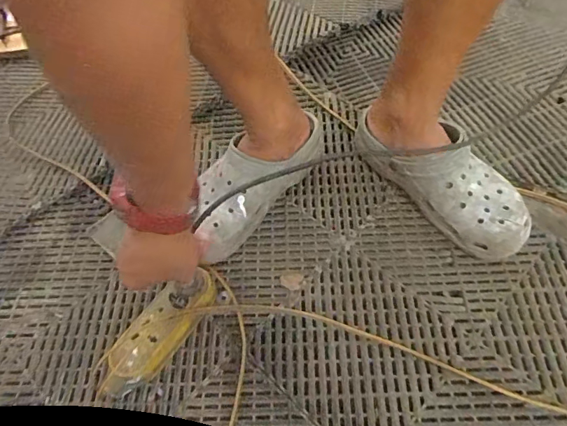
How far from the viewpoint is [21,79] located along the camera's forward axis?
0.856 metres

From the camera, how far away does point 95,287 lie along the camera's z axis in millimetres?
611

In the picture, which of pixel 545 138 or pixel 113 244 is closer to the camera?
pixel 113 244

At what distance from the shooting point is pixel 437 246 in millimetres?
627

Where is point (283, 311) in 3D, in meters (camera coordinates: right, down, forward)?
(0.000, 0.127, 0.583)

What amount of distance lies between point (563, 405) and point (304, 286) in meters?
0.320

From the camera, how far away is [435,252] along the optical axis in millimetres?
621

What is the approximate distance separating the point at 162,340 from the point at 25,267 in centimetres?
25.4

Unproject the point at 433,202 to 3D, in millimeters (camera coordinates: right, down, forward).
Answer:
(202, -15, 608)

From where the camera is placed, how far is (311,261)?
62.2 centimetres

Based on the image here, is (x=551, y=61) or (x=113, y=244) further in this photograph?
(x=551, y=61)

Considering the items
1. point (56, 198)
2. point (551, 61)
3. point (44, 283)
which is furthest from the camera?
point (551, 61)

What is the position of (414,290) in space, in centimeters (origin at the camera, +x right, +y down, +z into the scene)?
(17.1, 10.1, 58.7)

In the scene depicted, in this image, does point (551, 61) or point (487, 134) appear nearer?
point (487, 134)

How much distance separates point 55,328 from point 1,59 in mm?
631

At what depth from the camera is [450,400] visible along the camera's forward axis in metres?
0.509

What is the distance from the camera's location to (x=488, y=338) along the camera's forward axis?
1.787 feet

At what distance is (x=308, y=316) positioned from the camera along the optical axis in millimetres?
577

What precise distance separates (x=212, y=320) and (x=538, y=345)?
397 mm

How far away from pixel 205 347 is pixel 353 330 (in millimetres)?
186

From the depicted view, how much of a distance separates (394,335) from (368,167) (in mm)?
267

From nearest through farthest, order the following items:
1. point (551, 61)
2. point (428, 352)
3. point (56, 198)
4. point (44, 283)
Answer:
point (428, 352) → point (44, 283) → point (56, 198) → point (551, 61)

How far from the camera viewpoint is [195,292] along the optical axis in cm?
56.2
